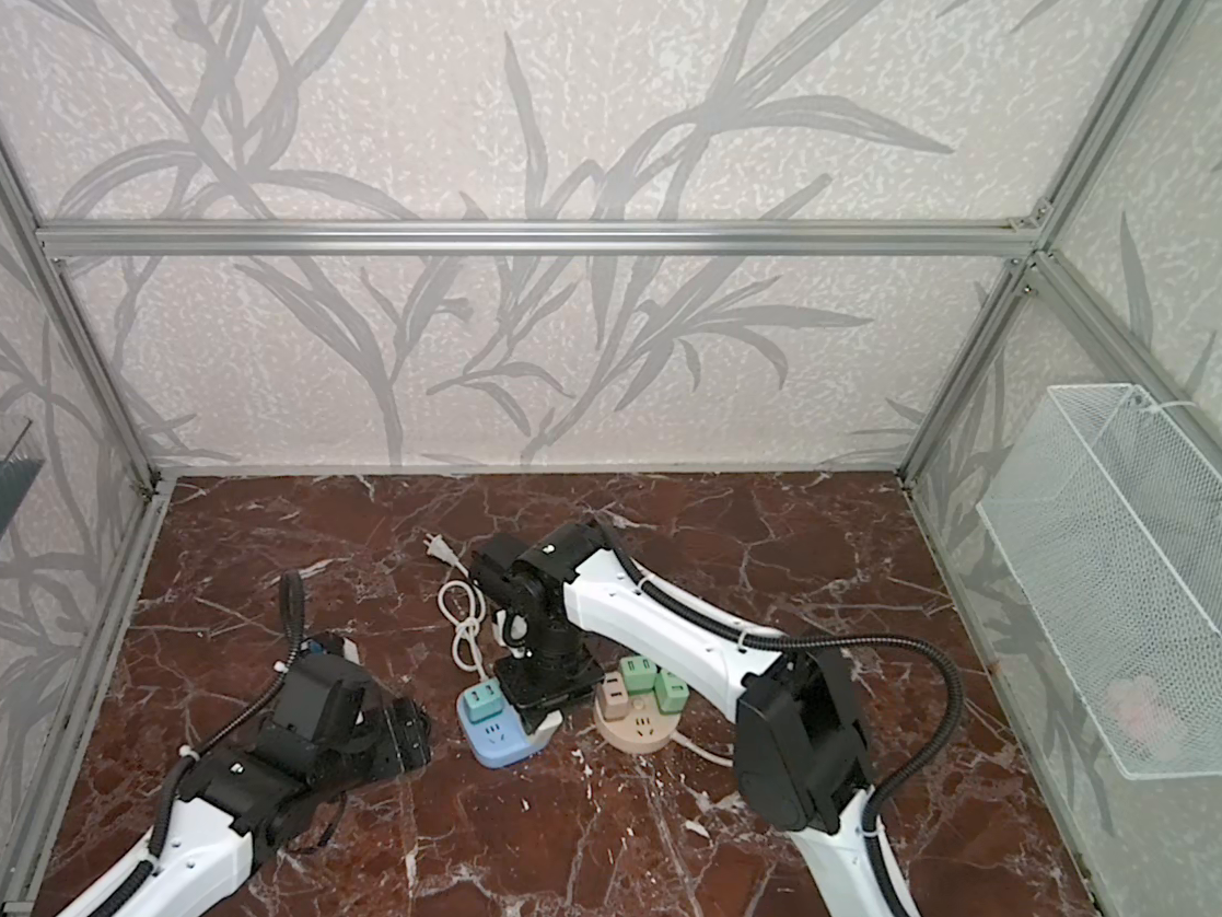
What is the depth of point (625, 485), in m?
1.236
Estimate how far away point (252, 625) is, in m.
1.068
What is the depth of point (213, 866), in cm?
52.9
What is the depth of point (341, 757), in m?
0.686
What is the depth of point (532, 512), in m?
1.195
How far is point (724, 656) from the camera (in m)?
0.583
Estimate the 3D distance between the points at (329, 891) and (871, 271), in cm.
99.0
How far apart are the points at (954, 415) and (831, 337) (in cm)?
22.4
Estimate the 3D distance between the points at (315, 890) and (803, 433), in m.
0.945
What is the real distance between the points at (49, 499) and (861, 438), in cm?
116.6
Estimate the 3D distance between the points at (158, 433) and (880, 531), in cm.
108.4
